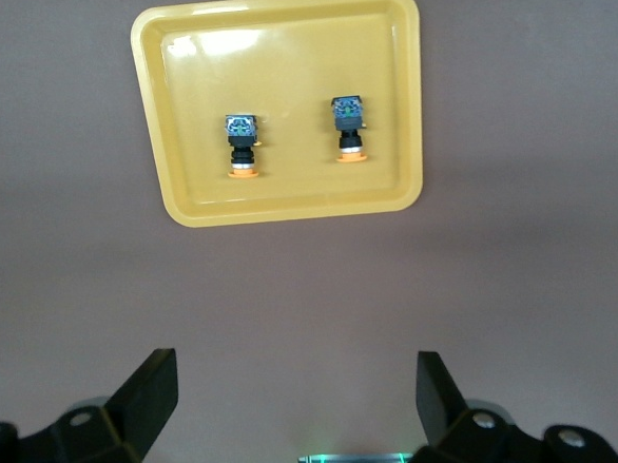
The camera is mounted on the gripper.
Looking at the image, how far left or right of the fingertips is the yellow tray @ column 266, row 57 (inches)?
It comes to 2.5 in left.
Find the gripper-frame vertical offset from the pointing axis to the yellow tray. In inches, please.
Go 8.3 in up.
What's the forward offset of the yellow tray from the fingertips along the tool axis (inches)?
14.5 in forward.
